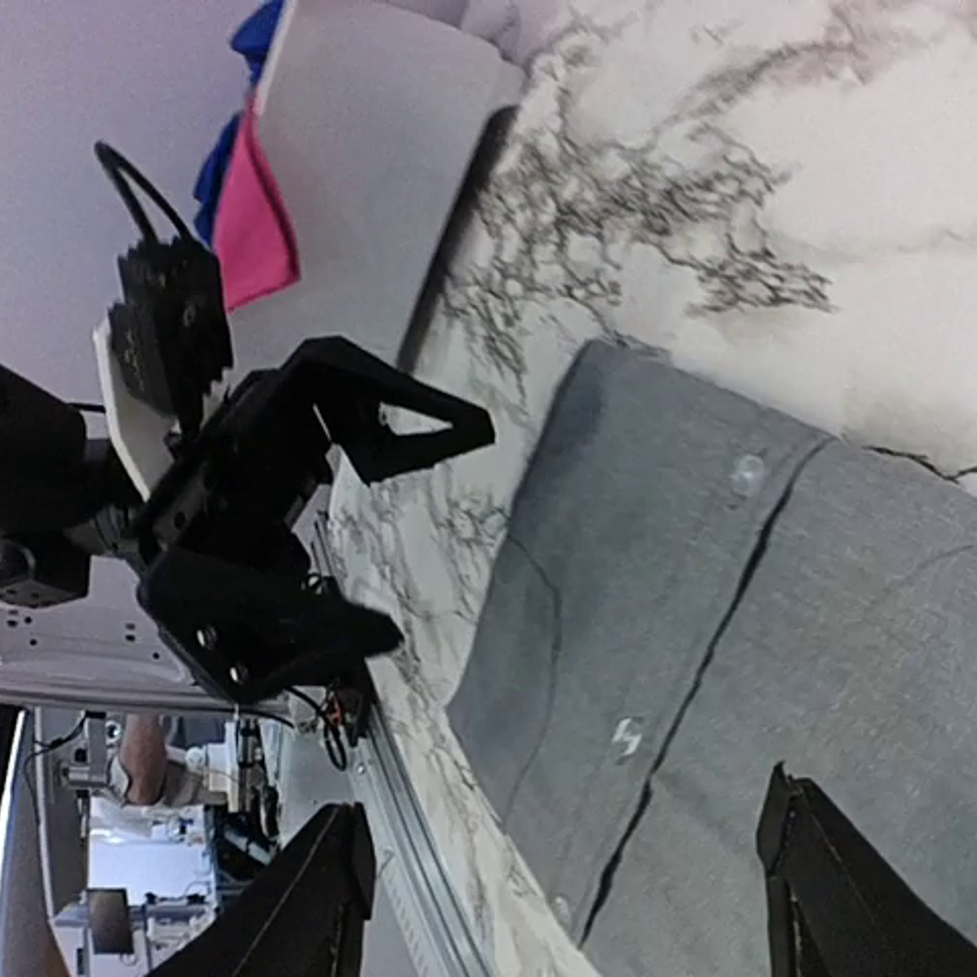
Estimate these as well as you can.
Check: the grey cloth at (733, 591) lies to the left of the end effector? Nope
What distance is the grey cloth at (733, 591) from the camera at? Measure in centimeters. Leave out the unit. 18.8
